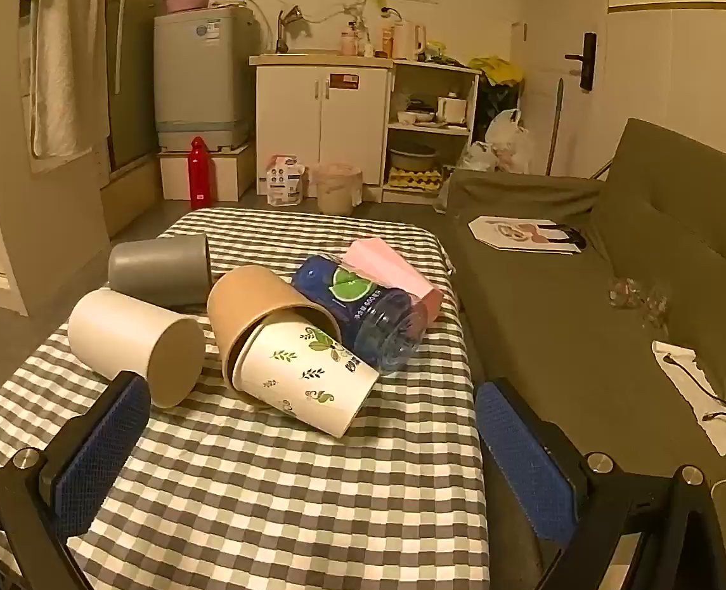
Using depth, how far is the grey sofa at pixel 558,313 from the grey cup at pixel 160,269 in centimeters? About 78.1 centimeters
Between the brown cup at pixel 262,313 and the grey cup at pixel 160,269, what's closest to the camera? The brown cup
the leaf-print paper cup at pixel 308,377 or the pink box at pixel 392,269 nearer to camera The leaf-print paper cup
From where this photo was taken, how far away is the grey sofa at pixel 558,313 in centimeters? About 79.4 centimeters
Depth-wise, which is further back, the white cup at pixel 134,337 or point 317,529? The white cup at pixel 134,337
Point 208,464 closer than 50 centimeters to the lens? Yes
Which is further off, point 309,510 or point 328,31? Point 328,31
